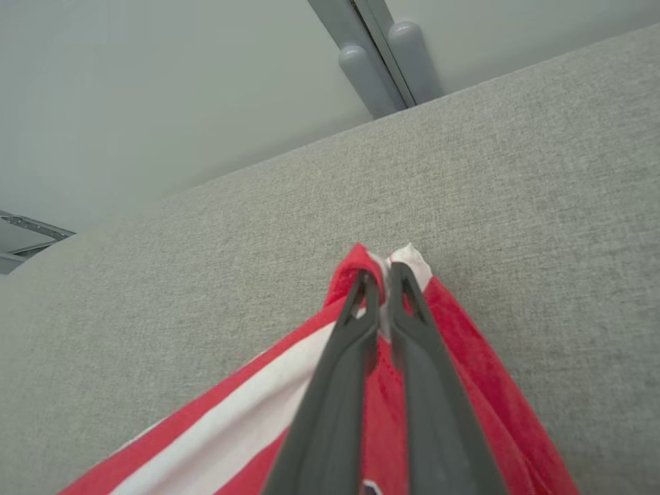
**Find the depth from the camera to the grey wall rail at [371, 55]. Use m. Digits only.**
0.432

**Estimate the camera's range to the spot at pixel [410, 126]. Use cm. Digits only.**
19.5

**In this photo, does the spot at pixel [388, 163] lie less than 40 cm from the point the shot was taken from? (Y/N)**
Y

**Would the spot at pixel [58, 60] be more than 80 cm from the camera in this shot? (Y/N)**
N

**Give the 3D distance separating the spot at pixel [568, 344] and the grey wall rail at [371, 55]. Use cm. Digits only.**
42.9

